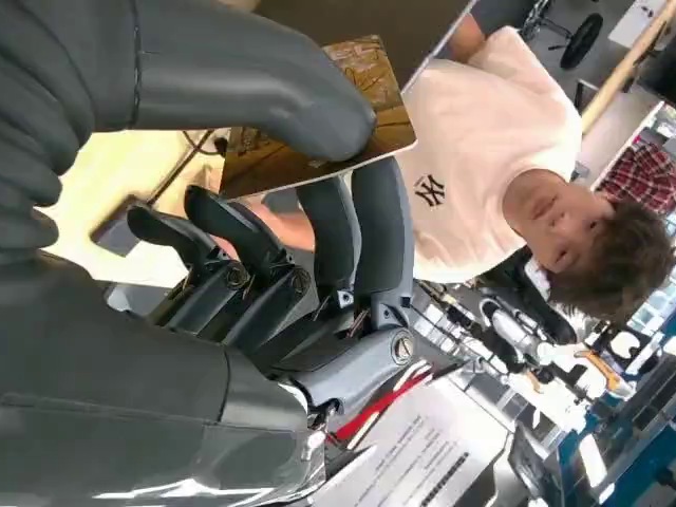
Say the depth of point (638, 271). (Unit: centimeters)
64.0
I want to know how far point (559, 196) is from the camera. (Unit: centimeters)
71.6
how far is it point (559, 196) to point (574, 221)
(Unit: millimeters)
50
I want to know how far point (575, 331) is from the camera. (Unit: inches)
76.8
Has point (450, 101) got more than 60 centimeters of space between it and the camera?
Yes
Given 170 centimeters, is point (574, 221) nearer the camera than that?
Yes
